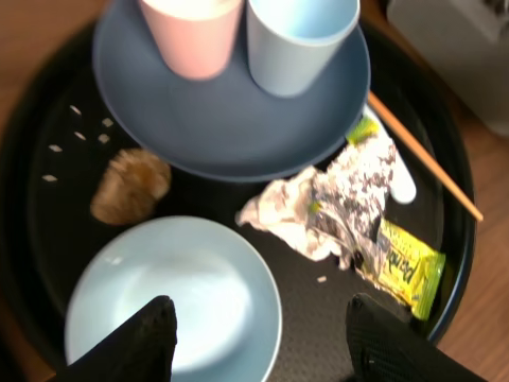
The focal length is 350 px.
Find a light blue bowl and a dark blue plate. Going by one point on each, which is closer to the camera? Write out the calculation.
Light blue bowl: at (180, 258), depth ≈ 23.3 cm
Dark blue plate: at (230, 133), depth ≈ 27.8 cm
Compare the depths: 23.3 < 27.8
Closer: light blue bowl
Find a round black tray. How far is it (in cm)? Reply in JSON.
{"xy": [49, 237], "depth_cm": 24.0}
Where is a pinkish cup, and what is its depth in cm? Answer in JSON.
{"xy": [192, 24], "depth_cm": 21.9}
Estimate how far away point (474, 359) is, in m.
0.26
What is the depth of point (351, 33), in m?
0.26
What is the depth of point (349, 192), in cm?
24.2
